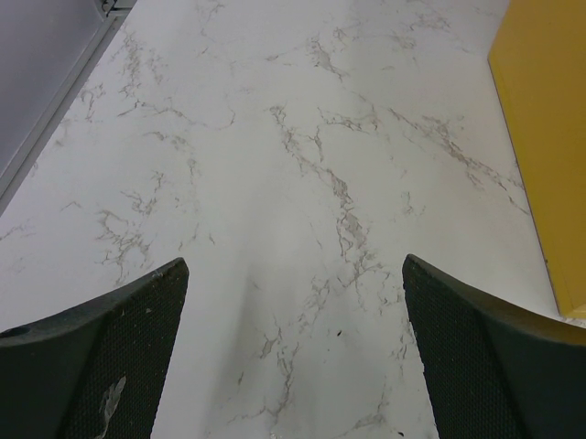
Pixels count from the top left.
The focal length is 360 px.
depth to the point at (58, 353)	70 millimeters
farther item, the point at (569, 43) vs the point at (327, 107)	the point at (327, 107)
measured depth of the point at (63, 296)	233 millimeters
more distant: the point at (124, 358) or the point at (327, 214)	the point at (327, 214)
